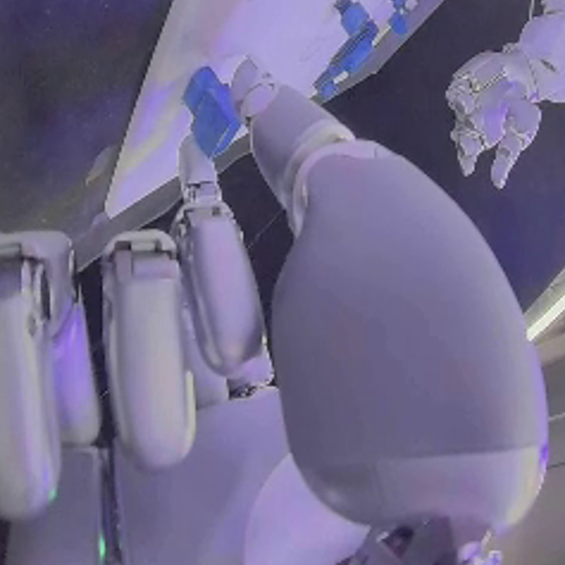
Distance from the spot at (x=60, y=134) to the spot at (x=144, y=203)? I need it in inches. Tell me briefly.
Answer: Between the spot at (x=144, y=203) and the spot at (x=60, y=134), the distance is 5.0 in.
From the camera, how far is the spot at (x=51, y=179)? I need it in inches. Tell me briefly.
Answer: The depth of the spot at (x=51, y=179) is 4.1 in.
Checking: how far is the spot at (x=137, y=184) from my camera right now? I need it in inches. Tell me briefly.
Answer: The depth of the spot at (x=137, y=184) is 6.7 in.
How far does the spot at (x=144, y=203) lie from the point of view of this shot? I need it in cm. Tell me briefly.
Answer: Looking through the camera, the spot at (x=144, y=203) is about 21.4 cm away.
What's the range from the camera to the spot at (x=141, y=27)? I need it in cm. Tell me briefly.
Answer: Looking through the camera, the spot at (x=141, y=27) is about 7.9 cm away.
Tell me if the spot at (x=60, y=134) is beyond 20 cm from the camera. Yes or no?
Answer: No.
